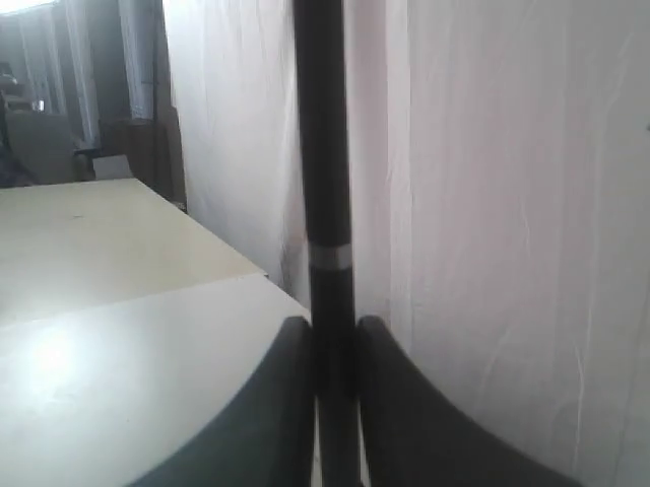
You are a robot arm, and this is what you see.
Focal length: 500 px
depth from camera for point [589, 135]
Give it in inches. 22.0 inches
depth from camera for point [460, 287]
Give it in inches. 30.3 inches
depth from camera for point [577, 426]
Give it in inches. 24.6 inches
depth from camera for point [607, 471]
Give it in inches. 23.4 inches
